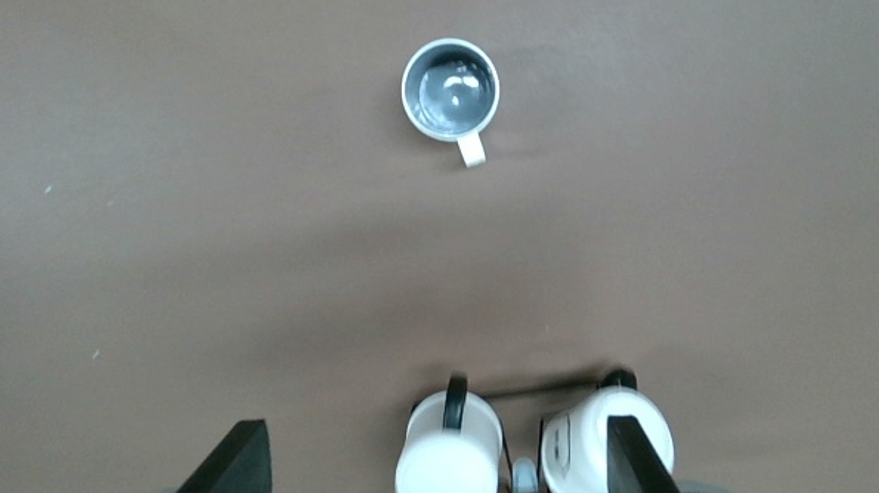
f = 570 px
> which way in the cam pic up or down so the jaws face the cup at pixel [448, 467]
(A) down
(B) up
A
